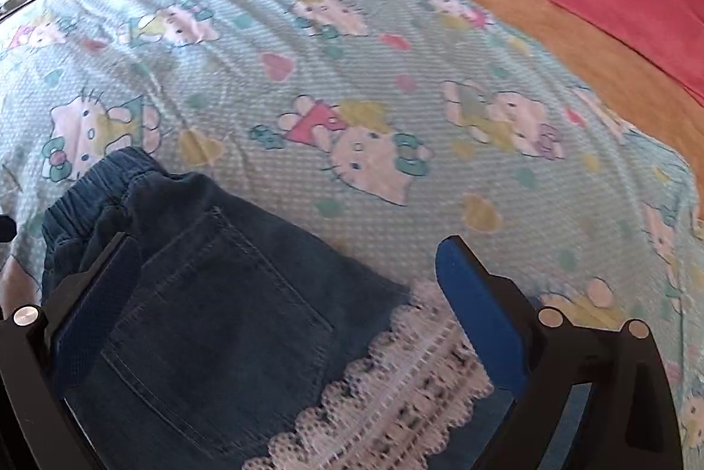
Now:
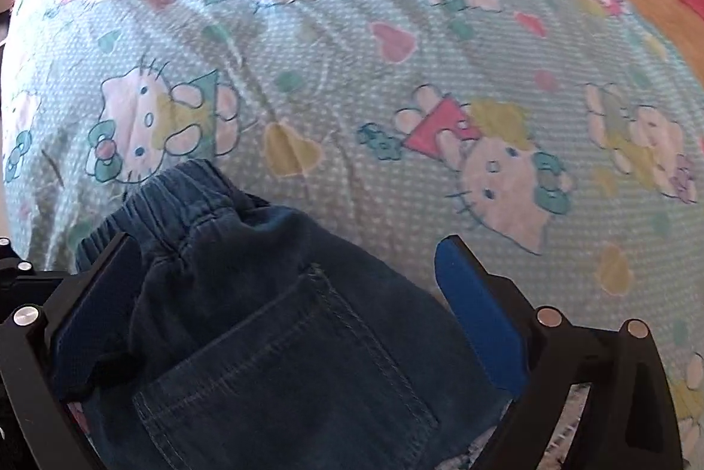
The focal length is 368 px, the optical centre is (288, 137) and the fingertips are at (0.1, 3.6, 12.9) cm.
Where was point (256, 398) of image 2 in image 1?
[182, 306]
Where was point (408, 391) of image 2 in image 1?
[304, 304]
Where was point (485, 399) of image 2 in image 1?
[371, 307]
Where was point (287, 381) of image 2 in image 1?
[205, 294]
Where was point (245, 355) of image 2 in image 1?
[171, 270]
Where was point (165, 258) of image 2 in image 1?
[112, 206]
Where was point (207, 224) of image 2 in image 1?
[140, 179]
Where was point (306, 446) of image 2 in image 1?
[230, 358]
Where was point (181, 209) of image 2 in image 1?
[122, 173]
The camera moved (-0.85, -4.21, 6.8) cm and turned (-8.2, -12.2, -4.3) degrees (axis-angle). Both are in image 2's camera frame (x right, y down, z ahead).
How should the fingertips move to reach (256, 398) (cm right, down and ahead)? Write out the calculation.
Same point in image 1: (182, 306)
Lens distortion: too large to triangulate
Depth by eye: about 11.6 cm
Right of the camera: about -1.2 cm
Down from the camera: about 10.1 cm
Offset = (right, down, depth) - fingertips = (-1.2, 10.1, 11.6) - (0.1, 3.6, 12.9) = (-1.3, 6.5, -1.3) cm
Is that point where the fingertips would close? no
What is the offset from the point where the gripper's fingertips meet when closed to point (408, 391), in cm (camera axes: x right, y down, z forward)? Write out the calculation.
Same point in image 1: (304, 304)
Lens distortion: too large to triangulate
Depth by eye: about 12.1 cm
Right of the camera: about 5.0 cm
Down from the camera: about 10.6 cm
Offset = (right, down, depth) - fingertips = (5.0, 10.6, 12.1) - (0.1, 3.6, 12.9) = (4.9, 7.0, -0.8) cm
Is that point where the fingertips would close? no
